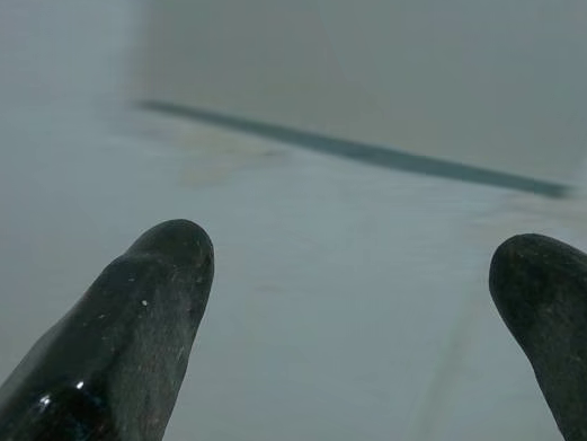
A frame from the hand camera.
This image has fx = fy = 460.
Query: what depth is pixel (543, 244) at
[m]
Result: 0.087
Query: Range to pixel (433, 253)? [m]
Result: 0.350
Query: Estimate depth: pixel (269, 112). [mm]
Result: 304
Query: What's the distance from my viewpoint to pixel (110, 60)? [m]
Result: 0.296
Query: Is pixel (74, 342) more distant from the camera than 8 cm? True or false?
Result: False.
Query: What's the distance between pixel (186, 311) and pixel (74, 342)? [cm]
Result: 2.6
